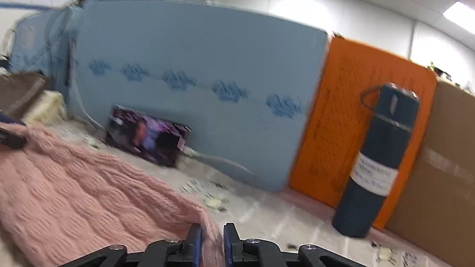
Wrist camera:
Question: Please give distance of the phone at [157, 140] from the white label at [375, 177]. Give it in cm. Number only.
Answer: 33.7

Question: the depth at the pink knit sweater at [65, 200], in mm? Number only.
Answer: 170

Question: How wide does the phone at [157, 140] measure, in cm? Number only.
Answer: 7.2

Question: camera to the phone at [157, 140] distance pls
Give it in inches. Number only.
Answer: 16.4

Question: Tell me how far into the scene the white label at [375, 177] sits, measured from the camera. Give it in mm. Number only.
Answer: 297

